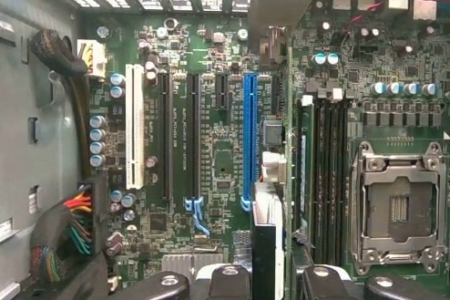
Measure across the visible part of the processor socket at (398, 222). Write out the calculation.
Real size: about 8.3 cm
Edge pixels: (398, 155), (398, 263)
Size in the image = 263 - 155 = 108 px
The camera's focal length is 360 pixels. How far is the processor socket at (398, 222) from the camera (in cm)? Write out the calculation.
Depth = focal length * real size / size in the image = 360 * 8.3 / 108 = 27.7 cm
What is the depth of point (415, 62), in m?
0.273
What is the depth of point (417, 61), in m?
0.273
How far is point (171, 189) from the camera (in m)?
0.261
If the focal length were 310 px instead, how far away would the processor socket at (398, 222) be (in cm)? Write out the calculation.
Depth = focal length * real size / size in the image = 310 * 8.3 / 108 = 23.8 cm
